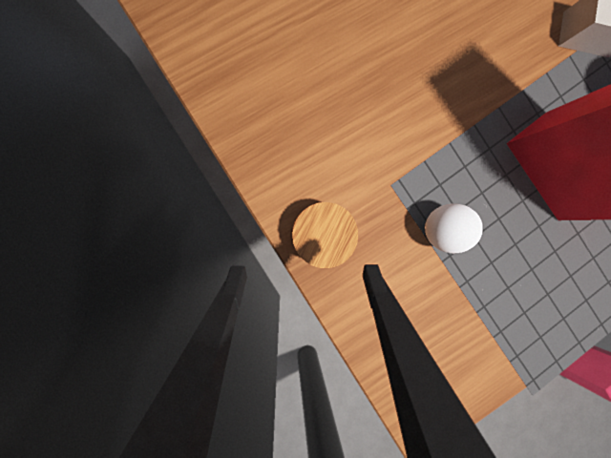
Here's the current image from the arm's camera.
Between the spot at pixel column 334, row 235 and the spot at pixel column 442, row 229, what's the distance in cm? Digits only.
8.1
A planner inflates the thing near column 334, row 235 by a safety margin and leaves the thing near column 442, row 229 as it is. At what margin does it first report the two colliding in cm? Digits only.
5.9
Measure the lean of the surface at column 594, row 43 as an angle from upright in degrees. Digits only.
0
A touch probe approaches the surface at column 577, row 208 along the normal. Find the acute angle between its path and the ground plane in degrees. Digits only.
0
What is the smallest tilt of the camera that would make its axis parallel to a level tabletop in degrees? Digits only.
85
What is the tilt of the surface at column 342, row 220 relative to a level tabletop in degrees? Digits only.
0
